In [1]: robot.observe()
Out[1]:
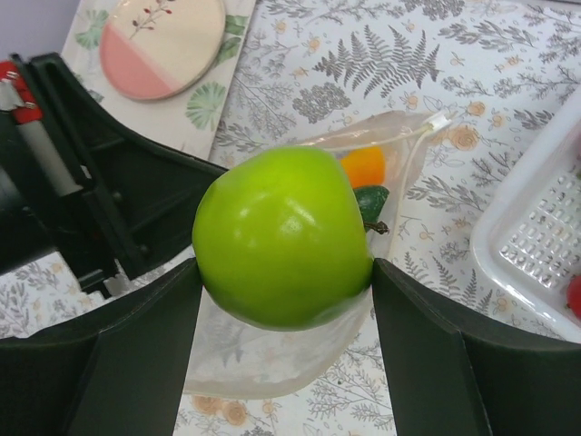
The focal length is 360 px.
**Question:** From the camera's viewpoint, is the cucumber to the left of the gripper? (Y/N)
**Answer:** N

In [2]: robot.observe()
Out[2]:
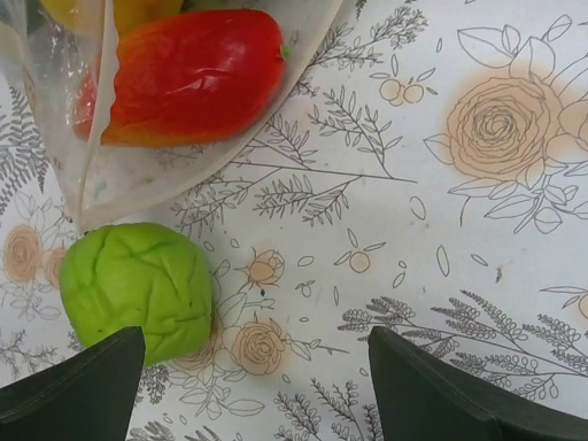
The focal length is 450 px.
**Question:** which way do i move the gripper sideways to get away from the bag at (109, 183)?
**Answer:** right

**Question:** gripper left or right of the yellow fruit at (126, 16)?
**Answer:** right

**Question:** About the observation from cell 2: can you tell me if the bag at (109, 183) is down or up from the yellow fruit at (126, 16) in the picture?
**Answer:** down

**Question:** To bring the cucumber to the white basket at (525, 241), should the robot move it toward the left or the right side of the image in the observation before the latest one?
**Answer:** right

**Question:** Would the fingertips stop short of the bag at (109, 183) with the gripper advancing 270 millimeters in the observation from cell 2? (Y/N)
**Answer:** N

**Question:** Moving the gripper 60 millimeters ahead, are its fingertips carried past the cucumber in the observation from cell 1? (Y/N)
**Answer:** N

